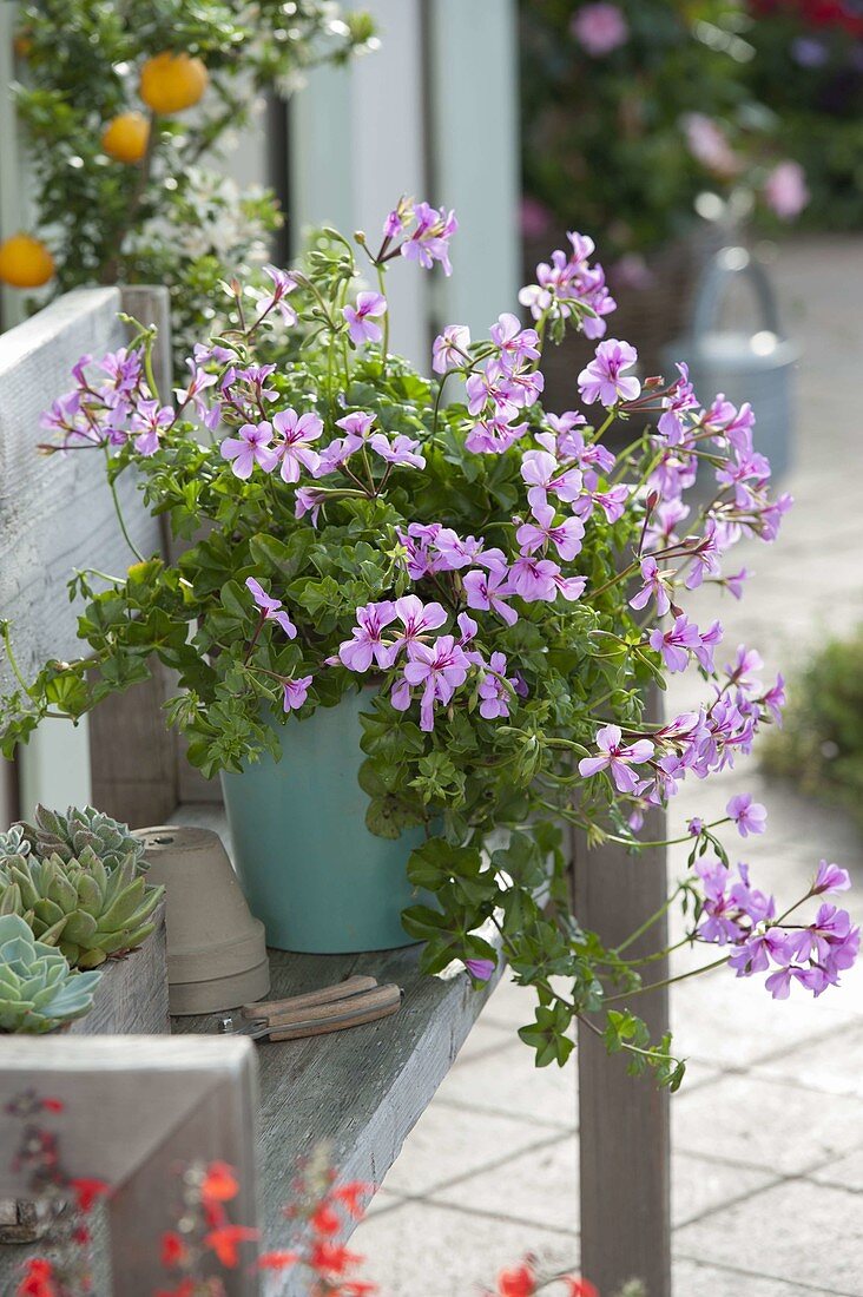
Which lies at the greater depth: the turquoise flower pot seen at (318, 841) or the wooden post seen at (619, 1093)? The wooden post.
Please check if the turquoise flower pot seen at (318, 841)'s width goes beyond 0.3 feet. Yes.
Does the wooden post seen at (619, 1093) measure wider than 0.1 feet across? Yes.
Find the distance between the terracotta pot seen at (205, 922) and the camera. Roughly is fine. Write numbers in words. Six feet.
